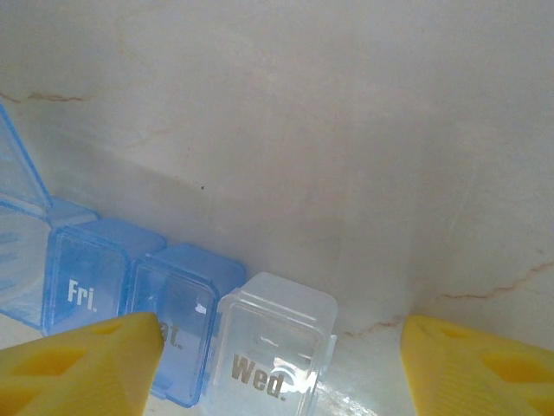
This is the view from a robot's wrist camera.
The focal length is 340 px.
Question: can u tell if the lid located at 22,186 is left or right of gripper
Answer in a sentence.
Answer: Relative to the gripper, the lid located at 22,186 is on the left.

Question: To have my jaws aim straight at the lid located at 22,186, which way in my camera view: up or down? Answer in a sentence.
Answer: In the gripper's camera frame, the direction toward the lid located at 22,186 is up.

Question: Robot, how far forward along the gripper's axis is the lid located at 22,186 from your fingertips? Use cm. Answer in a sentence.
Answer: The along-axis distance from the fingertips to the lid located at 22,186 works out to 4.8 cm.

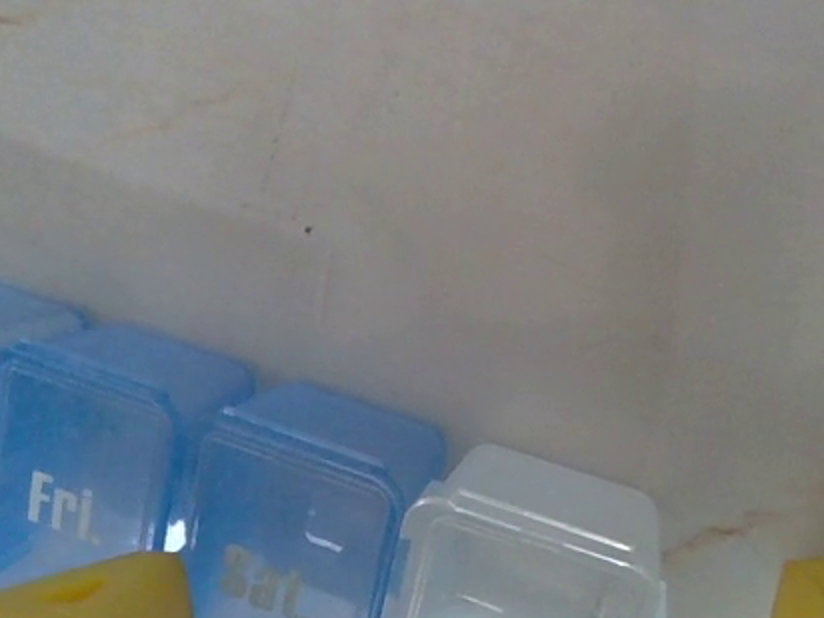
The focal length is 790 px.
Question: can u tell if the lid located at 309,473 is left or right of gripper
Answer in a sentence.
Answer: Relative to the gripper, the lid located at 309,473 is on the left.

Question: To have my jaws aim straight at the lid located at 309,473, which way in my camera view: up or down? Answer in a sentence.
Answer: In the gripper's camera frame, the direction toward the lid located at 309,473 is up.

